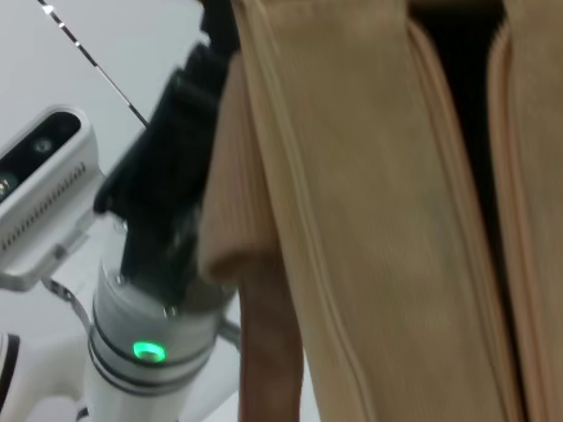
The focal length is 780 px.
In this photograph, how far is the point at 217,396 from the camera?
31.44 inches

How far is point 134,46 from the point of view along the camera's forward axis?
29.60 inches

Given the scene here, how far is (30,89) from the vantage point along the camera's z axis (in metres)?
0.74

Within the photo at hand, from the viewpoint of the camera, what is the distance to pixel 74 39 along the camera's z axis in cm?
74.1

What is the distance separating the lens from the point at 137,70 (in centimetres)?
75.5

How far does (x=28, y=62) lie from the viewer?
734 millimetres

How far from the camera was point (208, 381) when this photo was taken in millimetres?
796

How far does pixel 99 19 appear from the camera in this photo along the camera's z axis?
0.74m

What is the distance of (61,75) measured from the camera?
2.429ft
